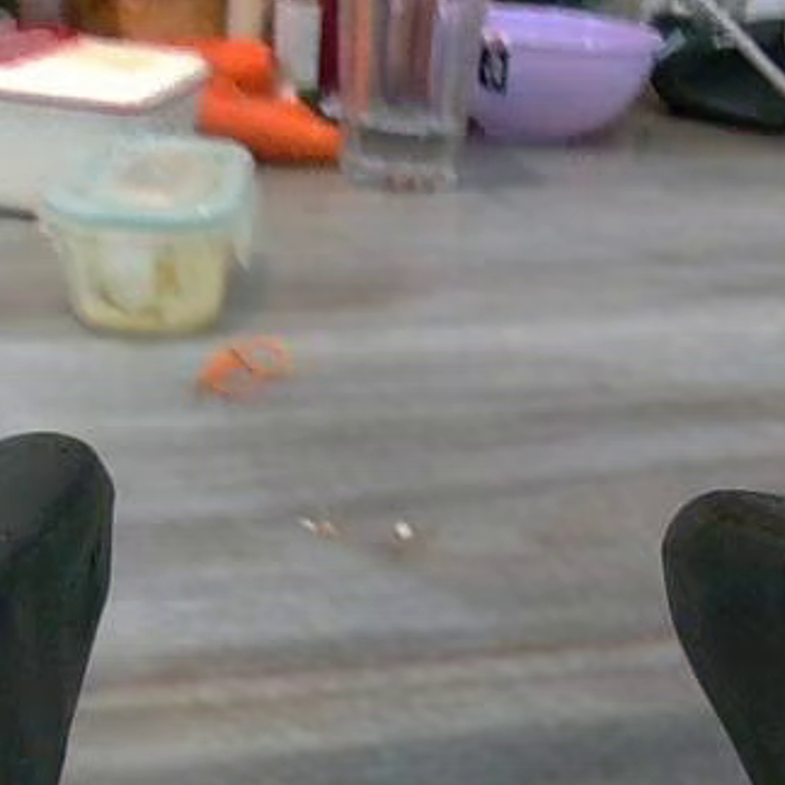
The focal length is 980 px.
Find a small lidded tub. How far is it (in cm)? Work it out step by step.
Location: (149, 228)
Opposite edges: (49, 236), (253, 236)
Size in the image = 253 − 49 = 204 px
Real size ≈ 6.8 cm
Depth = focal length × real size / size in the image = 980 × 6.8 / 204 = 32.7 cm
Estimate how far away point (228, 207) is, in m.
0.32
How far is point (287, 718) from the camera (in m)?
0.19
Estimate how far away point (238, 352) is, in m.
0.33
